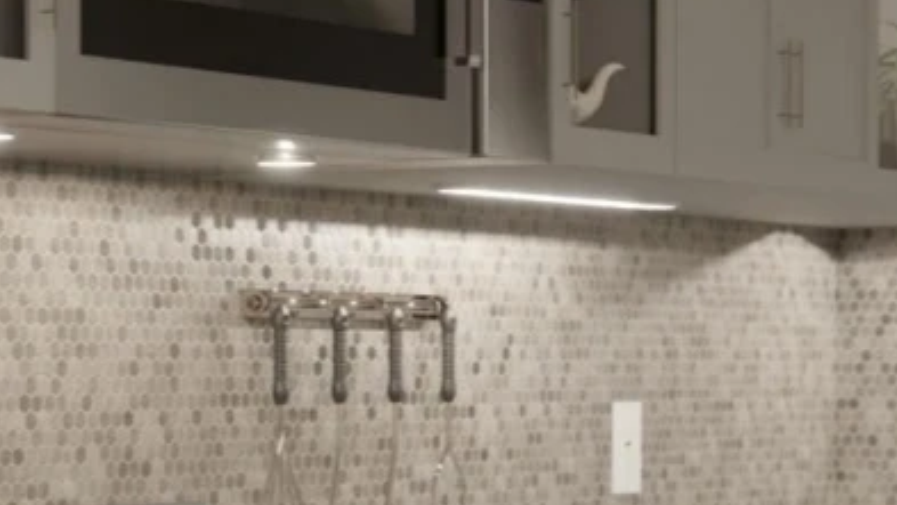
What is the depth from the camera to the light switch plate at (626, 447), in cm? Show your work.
Edge pixels: (628, 399), (625, 495)
Physical span parallel to the image plane ≈ 14.1 cm
Span in the image = √((628 − 625)² + (495 − 399)²) = 96 px
Focal length ≈ 2700 px
Depth = focal length × physical span / span in the image = 2700 × 14.1 / 96 = 396.6 cm
